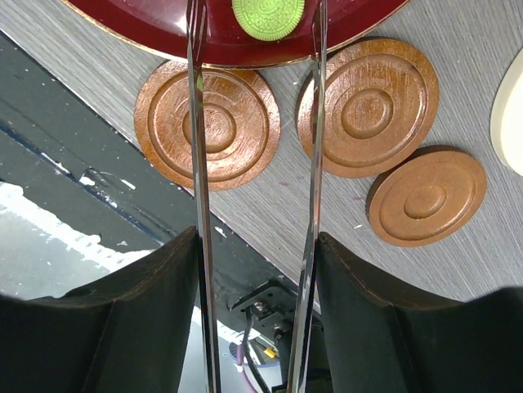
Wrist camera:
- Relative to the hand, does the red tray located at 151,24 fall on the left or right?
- The red tray located at 151,24? left.
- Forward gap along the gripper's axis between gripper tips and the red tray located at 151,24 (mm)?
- Close to 133 mm.
